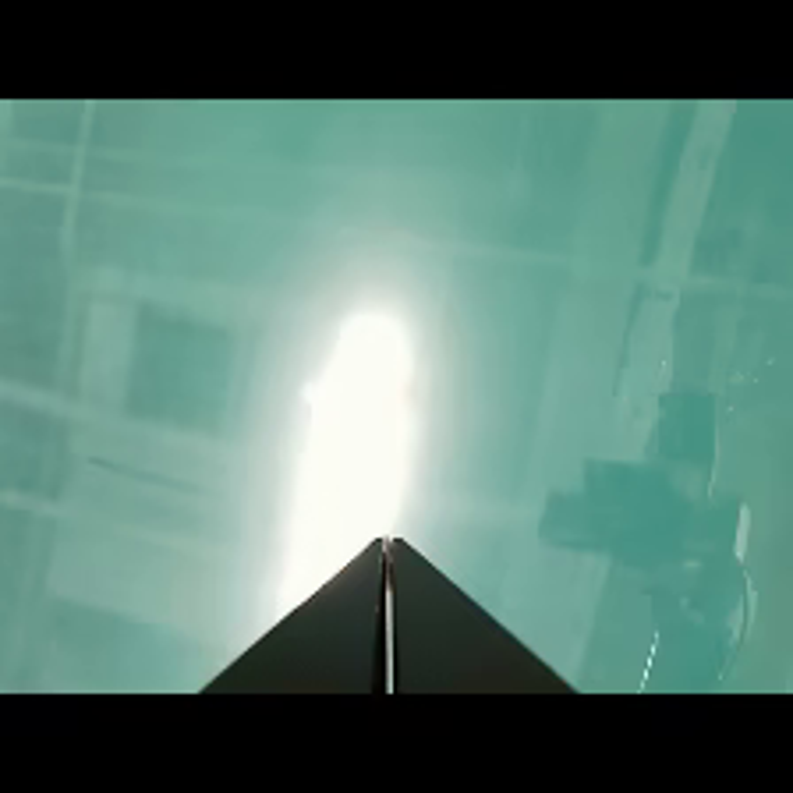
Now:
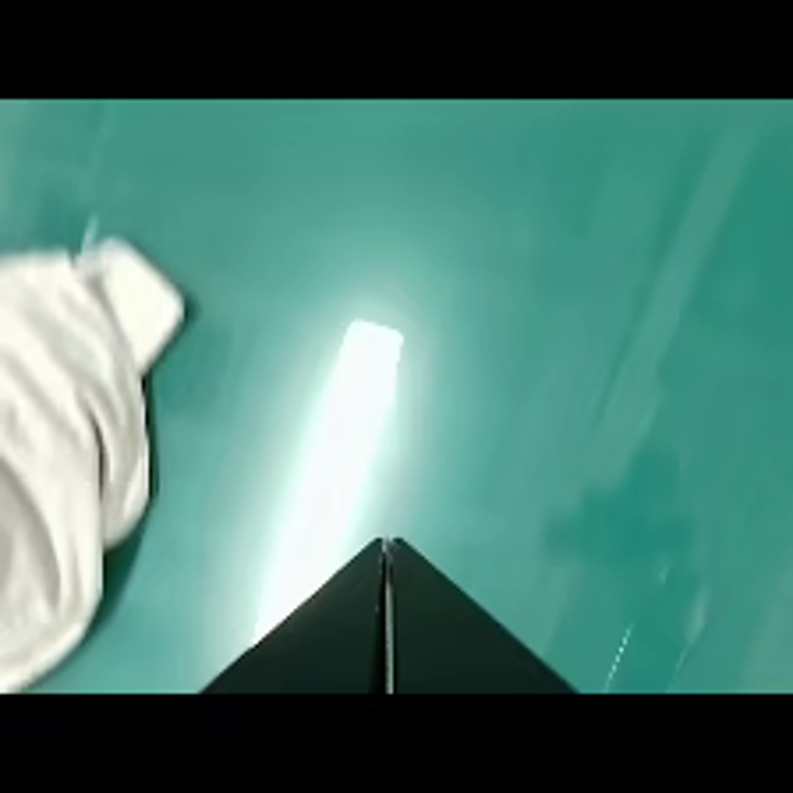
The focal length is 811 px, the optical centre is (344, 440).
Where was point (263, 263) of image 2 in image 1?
[155, 265]
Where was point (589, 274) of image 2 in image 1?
[535, 227]
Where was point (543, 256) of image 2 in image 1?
[477, 213]
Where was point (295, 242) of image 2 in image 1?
[188, 235]
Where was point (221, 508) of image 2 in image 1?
[141, 559]
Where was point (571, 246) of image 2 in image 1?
[510, 195]
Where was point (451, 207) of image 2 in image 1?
[362, 168]
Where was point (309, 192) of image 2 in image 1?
[197, 174]
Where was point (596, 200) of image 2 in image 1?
[533, 134]
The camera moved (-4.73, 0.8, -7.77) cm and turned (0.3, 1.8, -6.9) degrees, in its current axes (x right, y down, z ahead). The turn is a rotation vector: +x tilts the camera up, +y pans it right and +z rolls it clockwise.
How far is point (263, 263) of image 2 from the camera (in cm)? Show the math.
In image 1: (155, 265)
Lens distortion: small
Without the rotation = (155, 265) rotated by (-0.3, -1.8, 6.9) degrees = (151, 245)
Disparity in x = 151 − 263 = -112 px
Pixels from centre = 151 − 344 = -193 px
Depth = (focal length × move right − pixels from centre × move ahead) / disparity = (811 × (-4.73) − (-193) × (-7.77)) / (-112) = (-3836.03 − 1499.61) / (-112) = -5335.64 / (-112) = 47.6 cm
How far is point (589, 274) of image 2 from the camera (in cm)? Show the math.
In image 1: (535, 227)
Lens distortion: small
Without the rotation = (535, 227) rotated by (-0.3, -1.8, 6.9) degrees = (532, 256)
Disparity in x = 532 − 589 = -57 px
Pixels from centre = 532 − 344 = 188 px
Depth = (focal length × move right − pixels from centre × move ahead) / disparity = (811 × (-4.73) − 188 × (-7.77)) / (-57) = (-3836.03 − (-1460.76)) / (-57) = -2375.27 / (-57) = 41.7 cm
